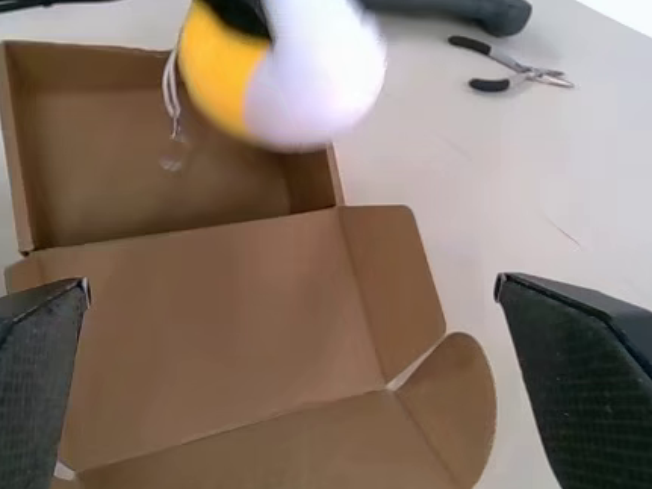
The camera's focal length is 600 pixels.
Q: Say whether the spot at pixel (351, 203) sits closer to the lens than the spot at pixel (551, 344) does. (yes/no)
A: No.
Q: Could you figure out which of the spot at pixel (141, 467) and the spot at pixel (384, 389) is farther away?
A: That would be the spot at pixel (384, 389).
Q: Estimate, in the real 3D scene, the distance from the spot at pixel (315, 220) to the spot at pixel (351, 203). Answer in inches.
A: Around 3.5 in.
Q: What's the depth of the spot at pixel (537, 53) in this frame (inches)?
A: The depth is 23.1 in.
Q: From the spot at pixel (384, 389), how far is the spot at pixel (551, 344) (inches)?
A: approx 7.7 in
